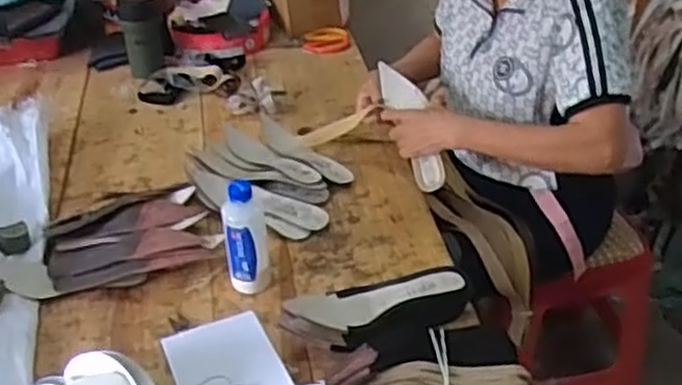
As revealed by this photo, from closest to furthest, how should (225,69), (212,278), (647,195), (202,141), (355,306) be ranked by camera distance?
(355,306), (212,278), (202,141), (225,69), (647,195)

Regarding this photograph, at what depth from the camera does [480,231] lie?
127.9cm

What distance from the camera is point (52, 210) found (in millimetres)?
1234

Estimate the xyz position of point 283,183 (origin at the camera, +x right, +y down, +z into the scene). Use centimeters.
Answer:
(-9.7, -1.6, 125.5)

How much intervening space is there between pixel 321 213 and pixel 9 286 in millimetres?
471

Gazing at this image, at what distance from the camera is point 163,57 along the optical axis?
1.640 meters

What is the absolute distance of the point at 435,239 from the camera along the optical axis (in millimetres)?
1150

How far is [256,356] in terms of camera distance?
3.139ft

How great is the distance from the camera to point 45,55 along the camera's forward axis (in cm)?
172.3

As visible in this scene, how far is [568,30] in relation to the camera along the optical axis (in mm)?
1094

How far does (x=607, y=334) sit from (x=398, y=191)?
0.858 m

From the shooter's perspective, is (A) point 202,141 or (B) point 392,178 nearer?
(B) point 392,178

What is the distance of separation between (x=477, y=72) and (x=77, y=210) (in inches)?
27.28

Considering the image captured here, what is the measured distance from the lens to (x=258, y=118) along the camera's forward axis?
142.9 centimetres

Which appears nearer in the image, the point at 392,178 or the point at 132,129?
the point at 392,178

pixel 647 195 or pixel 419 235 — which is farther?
pixel 647 195

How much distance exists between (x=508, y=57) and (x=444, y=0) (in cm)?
23.3

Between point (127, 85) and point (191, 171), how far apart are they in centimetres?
44.6

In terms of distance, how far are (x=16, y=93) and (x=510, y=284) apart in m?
1.093

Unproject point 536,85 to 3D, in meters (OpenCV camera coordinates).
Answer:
(0.305, -0.168, 1.162)

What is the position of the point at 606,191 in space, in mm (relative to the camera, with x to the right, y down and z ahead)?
(487, -2, 1370)

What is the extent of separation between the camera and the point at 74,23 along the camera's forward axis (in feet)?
5.676

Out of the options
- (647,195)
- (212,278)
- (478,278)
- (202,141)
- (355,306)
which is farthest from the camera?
(647,195)
